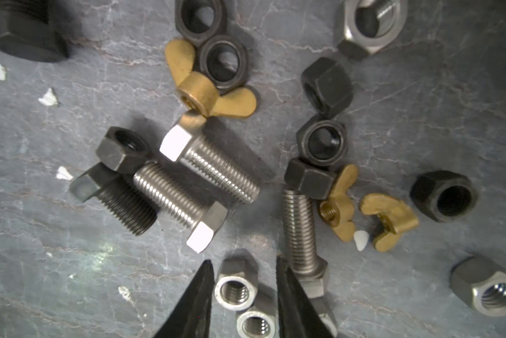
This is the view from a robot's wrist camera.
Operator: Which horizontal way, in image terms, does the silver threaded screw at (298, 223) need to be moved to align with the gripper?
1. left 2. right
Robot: 1
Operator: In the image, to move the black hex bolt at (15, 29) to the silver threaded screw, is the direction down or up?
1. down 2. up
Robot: 1
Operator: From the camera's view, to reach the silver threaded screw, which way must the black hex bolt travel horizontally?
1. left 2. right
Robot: 2
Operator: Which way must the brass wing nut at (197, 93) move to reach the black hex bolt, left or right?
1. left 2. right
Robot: 1
